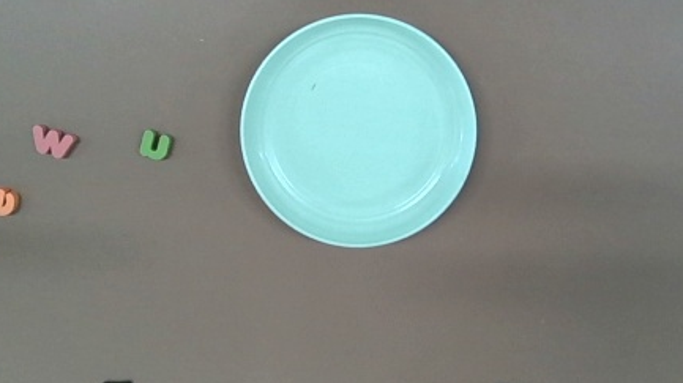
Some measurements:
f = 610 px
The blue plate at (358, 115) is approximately 19.8 centimetres in width.
